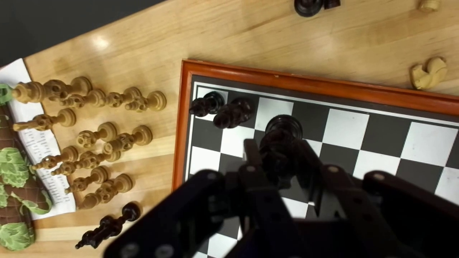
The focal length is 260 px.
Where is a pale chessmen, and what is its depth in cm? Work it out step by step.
Position in the image: (105, 133)
Opposite edges: (76, 142), (115, 128)
Span in the image = √((115 - 76)² + (142 - 128)²) = 41 px
Real span ≈ 5.7 cm
Depth = focal length × real span / span in the image = 260 × 5.7 / 41 = 36.1 cm
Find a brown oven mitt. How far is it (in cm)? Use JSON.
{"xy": [24, 197], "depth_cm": 46.4}
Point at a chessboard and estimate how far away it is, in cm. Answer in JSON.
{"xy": [367, 135], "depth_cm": 28.8}
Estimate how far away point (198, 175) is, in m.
0.12
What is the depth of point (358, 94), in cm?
28.5
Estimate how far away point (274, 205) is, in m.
0.09
